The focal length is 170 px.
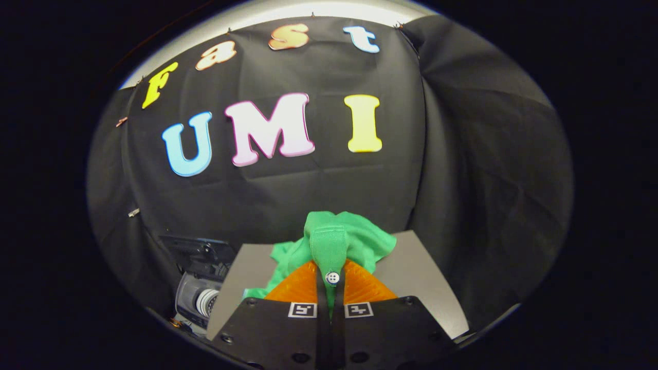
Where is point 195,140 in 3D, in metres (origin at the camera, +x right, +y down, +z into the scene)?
(-0.616, -0.265, 0.527)

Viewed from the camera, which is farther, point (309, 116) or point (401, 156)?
point (401, 156)

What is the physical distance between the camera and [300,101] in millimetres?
589

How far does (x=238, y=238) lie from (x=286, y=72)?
3.106 ft

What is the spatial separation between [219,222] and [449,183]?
1.136m

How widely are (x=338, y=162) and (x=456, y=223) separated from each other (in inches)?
26.16

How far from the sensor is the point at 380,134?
69.9 centimetres

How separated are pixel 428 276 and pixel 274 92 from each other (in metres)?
0.824

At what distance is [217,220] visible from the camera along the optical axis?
693 mm

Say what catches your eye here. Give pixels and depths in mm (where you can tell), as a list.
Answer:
- green garment (339,241)
- white button (332,278): 106 mm

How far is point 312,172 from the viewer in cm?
71.8

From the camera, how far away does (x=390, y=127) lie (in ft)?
2.241

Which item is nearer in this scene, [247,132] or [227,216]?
[247,132]

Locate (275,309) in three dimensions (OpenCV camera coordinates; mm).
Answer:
(-29, 68, 61)

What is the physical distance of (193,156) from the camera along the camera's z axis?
21.65 inches

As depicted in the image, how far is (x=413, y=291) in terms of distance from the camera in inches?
7.78

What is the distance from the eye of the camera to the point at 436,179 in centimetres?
70.7

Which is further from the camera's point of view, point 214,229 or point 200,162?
point 214,229
